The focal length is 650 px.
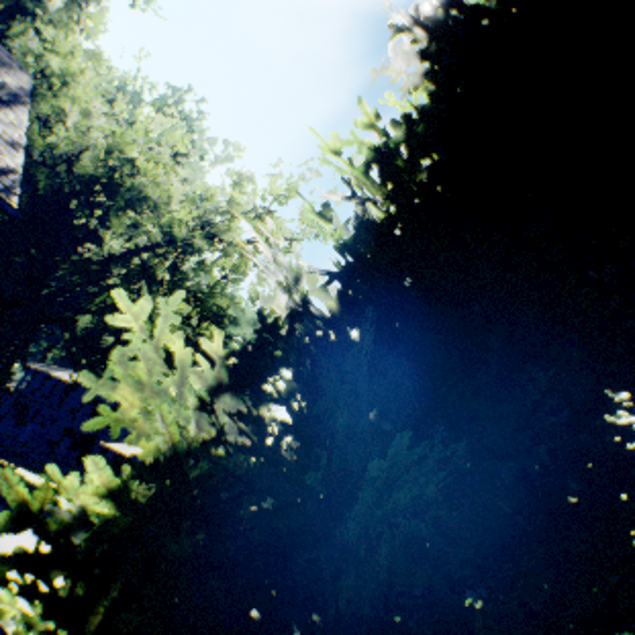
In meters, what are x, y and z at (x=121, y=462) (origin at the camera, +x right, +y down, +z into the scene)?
(-15.32, 11.41, 53.46)

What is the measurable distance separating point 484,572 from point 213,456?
7.87 feet

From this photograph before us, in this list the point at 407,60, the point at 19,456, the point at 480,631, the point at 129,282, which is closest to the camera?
the point at 480,631

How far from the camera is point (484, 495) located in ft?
20.7

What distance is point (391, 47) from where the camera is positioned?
31.7 ft

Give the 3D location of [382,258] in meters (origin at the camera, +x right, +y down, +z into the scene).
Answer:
(0.65, -0.57, 6.15)

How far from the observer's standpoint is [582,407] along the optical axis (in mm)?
4600

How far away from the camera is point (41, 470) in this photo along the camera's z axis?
207ft

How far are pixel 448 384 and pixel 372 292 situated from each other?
1627 millimetres

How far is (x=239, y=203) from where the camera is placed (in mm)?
22360

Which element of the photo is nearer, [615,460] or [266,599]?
[615,460]

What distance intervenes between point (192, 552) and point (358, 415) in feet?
6.71

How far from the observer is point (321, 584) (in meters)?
4.38

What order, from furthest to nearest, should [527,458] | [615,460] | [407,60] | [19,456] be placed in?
[19,456] > [407,60] > [527,458] > [615,460]

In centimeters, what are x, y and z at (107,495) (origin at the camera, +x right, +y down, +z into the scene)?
(-137, 117, 448)

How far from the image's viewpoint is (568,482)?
5539 mm

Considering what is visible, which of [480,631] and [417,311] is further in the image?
[417,311]

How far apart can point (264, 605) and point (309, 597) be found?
1052mm

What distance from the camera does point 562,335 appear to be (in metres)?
5.26

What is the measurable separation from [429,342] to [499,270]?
0.90m

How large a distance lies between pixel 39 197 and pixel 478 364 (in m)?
44.3

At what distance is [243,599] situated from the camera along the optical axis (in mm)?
5023

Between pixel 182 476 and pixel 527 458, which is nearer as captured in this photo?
pixel 182 476
